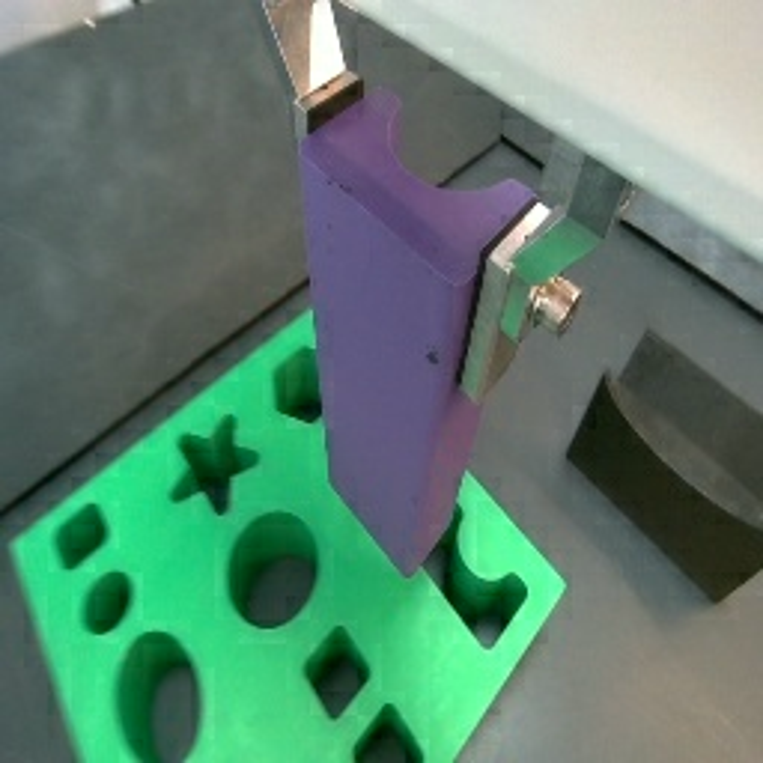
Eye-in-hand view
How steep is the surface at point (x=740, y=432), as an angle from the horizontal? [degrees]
50
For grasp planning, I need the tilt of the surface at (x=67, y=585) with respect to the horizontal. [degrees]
0
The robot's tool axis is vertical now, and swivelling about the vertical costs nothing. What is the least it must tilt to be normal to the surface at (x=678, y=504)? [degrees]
89
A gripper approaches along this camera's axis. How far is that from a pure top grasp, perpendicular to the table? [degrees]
39
